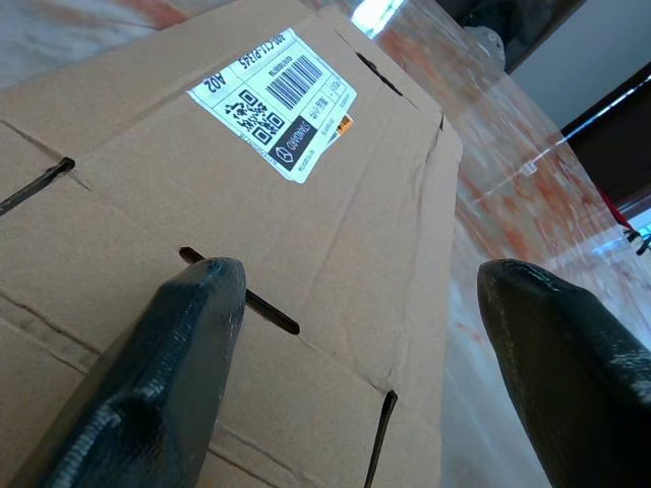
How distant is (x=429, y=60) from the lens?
17.15 inches

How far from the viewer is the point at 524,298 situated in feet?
0.257

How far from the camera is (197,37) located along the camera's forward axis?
17.2 centimetres

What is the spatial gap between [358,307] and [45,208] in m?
0.090

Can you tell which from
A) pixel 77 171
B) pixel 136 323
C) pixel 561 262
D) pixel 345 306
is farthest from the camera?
pixel 561 262

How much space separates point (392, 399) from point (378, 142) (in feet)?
0.420

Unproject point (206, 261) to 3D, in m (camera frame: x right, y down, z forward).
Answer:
(-0.028, 0.005, 0.094)

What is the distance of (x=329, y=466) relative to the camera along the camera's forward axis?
0.101 metres

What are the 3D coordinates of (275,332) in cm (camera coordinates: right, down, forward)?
(-1.4, 2.5, 11.1)

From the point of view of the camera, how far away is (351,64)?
243mm

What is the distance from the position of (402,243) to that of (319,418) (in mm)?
85

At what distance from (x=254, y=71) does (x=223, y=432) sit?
0.144 metres

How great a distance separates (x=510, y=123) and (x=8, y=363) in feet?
1.876

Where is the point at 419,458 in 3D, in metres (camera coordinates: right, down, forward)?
(0.027, 0.064, 0.120)

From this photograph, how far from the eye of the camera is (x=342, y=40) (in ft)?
0.848

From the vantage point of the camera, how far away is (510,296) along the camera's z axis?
8.4cm

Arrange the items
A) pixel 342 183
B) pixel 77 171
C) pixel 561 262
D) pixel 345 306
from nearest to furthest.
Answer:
pixel 77 171
pixel 345 306
pixel 342 183
pixel 561 262

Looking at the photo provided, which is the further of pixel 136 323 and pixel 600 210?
pixel 600 210

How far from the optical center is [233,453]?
0.089m

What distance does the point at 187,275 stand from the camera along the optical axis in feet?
0.280

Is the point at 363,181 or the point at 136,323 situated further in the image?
the point at 363,181

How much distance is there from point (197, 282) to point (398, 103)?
0.687 feet

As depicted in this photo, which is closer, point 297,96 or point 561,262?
point 297,96
